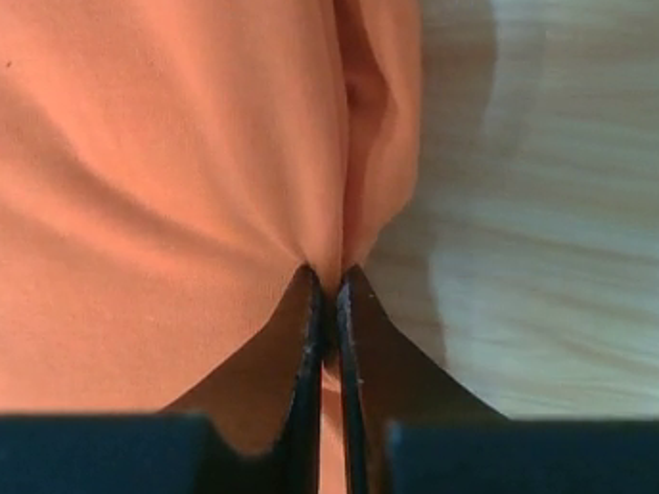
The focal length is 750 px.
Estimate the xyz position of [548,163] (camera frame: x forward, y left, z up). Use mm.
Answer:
(136, -41, 16)

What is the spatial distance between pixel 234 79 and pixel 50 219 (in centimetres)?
7.0

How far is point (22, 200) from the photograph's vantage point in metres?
0.18

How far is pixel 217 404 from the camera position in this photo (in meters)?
0.08

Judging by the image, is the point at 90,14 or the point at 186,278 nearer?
the point at 90,14

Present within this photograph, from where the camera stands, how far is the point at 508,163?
13.9 centimetres

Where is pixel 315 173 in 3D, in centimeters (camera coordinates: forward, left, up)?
(14.1, 0.3, 1.4)

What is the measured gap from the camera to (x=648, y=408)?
0.15m

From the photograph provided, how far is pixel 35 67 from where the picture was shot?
0.530ft

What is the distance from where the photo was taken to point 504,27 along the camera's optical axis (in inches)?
4.98

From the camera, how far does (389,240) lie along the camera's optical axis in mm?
157

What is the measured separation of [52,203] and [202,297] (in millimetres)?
45

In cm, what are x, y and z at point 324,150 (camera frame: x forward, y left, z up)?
(13.9, 0.1, 1.8)

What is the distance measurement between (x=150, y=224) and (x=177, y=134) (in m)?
0.03

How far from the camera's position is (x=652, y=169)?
0.13 meters

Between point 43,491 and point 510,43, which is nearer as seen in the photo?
point 43,491

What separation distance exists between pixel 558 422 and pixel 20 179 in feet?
0.56

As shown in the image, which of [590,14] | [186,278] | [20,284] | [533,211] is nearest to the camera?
[590,14]

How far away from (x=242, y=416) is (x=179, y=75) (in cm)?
8.9

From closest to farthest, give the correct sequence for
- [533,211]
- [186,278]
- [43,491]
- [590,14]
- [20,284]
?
1. [43,491]
2. [590,14]
3. [533,211]
4. [186,278]
5. [20,284]

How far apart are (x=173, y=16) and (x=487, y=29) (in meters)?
0.06

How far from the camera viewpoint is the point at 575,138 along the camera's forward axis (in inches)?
5.20
